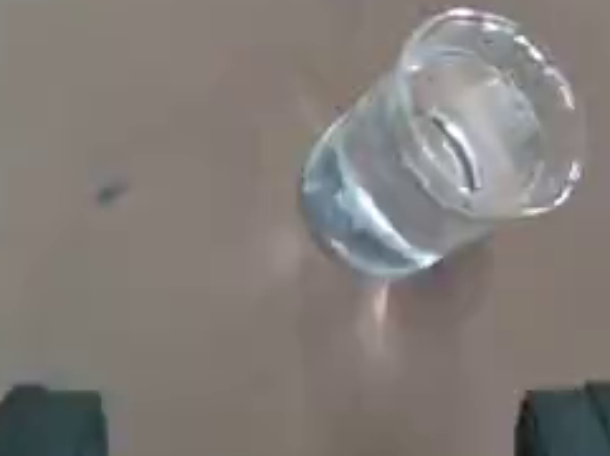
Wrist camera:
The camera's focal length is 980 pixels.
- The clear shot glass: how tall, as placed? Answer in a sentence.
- In this pose, the height of the clear shot glass is 0.066 m.
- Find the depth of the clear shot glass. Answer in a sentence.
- Looking through the camera, the clear shot glass is about 0.270 m away.
